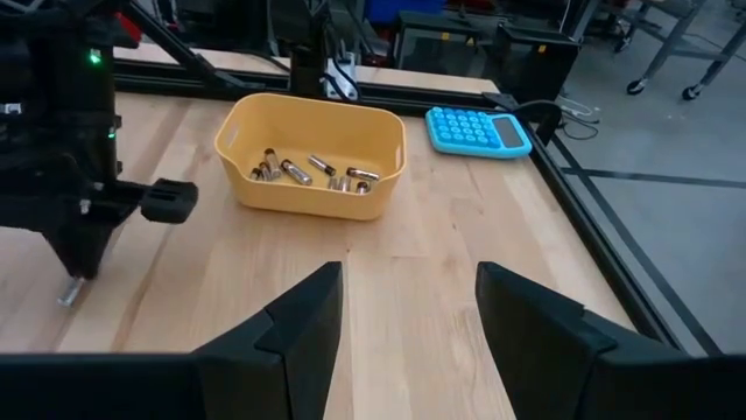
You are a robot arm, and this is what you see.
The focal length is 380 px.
Query: To close up the space between the gripper and the silver battery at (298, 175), which way should the gripper move sideways?
A) right B) left
Result: B)
Query: Can you say whether moving the gripper left would take it toward the yellow tray at (345, 133)?
A) No B) Yes
Result: B)
Query: Does the gripper undershoot the silver battery with its fingertips when it advances 700 mm in its pointing direction?
A) Yes B) No
Result: B)
